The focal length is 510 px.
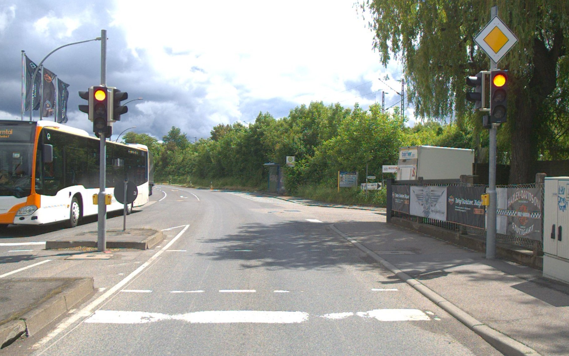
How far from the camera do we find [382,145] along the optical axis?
1527 inches

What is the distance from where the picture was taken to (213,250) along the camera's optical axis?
11.0 m

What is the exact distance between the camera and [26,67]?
2816 cm

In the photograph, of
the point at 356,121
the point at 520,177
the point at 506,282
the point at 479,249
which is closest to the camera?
the point at 506,282

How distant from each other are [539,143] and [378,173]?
15120 millimetres

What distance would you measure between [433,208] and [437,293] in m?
6.85

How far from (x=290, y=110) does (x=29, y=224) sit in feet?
133

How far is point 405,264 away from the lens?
8.77 meters

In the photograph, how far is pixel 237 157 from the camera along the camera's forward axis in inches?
2807

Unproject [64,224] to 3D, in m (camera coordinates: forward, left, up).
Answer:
(15.27, 6.63, -1.33)

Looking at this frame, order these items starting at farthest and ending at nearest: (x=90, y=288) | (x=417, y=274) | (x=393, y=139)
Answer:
(x=393, y=139)
(x=417, y=274)
(x=90, y=288)

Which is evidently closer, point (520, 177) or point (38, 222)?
point (38, 222)

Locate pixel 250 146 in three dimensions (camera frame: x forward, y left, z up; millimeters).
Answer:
(65017, 4320, 3809)

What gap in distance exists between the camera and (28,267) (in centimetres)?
862

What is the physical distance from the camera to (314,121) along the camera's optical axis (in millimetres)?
48591

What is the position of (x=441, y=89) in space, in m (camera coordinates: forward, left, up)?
(19.01, -5.88, 3.16)

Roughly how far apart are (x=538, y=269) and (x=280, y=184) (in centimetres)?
4472

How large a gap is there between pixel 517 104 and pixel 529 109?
0.46m

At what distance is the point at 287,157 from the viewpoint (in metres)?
45.8

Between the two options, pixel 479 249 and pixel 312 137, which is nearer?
pixel 479 249

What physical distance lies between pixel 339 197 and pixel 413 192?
20369 millimetres

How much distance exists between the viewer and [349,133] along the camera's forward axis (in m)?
36.9
